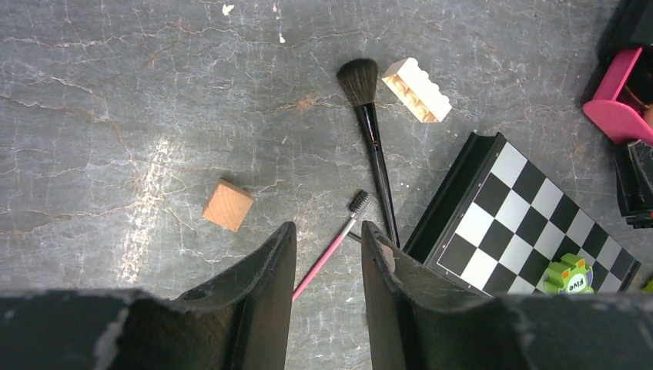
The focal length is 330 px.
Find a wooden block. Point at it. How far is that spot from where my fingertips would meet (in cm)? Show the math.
Where the fingertips would meet: pixel (327, 227), depth ≈ 14.9 cm
Wooden block: pixel (229, 202), depth ≈ 26.0 cm
Ahead = object depth - fingertip depth = 26.0 - 14.9 = 11.1 cm
Right of the fingertips ≈ -7.7 cm
Down from the fingertips ≈ -0.6 cm
Straight-line distance = √(ahead² + right² + down²) = √(11.1² + (-7.7)² + (-0.6)²) = 13.5 cm
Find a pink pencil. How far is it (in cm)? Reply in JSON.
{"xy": [359, 203], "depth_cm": 32.6}
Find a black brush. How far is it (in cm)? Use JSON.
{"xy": [356, 75], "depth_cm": 29.2}
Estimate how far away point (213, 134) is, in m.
0.276
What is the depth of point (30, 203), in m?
0.242
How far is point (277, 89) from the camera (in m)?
0.287
